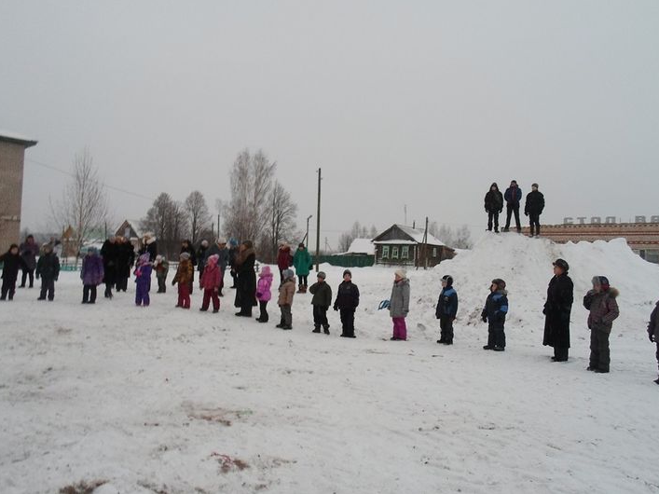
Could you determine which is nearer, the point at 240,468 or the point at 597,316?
the point at 240,468

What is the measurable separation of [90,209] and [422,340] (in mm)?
24740

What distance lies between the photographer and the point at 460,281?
17046mm

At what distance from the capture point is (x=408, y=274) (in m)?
30.9

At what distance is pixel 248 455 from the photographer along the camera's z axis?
452 cm

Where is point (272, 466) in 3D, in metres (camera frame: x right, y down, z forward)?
(-0.53, 2.04, 4.34)

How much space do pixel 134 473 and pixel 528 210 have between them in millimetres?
16344

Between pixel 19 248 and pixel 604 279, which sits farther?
pixel 19 248

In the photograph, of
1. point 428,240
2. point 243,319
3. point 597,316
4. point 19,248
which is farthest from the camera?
point 428,240

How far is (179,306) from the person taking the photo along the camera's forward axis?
13679mm

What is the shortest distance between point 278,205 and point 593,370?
5668 cm

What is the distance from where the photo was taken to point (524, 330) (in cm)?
1425

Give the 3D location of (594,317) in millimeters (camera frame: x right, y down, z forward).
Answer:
(5235, 1394, 9125)

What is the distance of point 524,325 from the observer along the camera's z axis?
14.5 metres

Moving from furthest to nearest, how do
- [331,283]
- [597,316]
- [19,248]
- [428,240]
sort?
[428,240]
[331,283]
[19,248]
[597,316]

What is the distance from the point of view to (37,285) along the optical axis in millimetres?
16821

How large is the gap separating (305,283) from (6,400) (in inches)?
514

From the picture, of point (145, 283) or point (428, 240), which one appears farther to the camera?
point (428, 240)

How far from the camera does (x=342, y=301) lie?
12.4 metres

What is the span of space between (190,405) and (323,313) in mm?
6836

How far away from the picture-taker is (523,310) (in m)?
15.1

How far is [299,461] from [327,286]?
7988 mm

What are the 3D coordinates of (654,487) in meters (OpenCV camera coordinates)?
(3.03, 2.24, 4.28)
